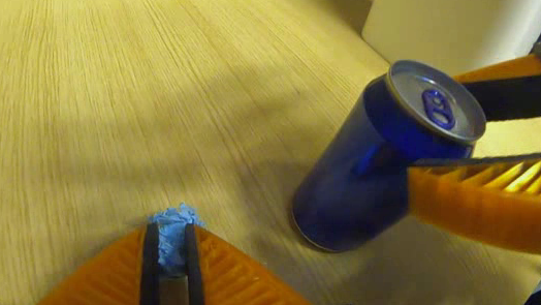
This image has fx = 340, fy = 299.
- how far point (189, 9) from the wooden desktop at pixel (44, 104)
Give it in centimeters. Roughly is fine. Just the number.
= 23
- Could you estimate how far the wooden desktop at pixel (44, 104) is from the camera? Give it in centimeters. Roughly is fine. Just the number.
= 22
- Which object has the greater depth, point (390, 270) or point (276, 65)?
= point (276, 65)
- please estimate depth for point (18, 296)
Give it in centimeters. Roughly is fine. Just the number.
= 13
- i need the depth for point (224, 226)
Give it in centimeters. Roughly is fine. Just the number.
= 21
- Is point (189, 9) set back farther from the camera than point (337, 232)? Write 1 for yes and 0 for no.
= 1
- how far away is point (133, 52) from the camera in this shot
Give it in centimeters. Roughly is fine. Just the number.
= 28
